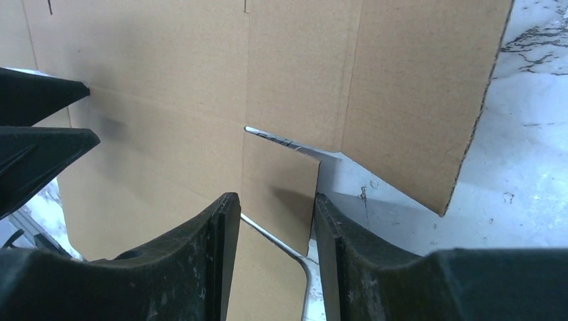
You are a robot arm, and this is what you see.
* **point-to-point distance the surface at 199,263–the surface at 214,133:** 0.12 metres
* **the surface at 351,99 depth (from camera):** 0.13 metres
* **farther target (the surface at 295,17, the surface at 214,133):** the surface at 214,133
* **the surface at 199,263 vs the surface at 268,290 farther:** the surface at 268,290
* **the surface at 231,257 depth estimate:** 0.13 metres
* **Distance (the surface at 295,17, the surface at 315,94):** 0.04 metres
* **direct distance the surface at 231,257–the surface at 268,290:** 0.08 metres
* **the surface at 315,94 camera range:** 0.14 metres
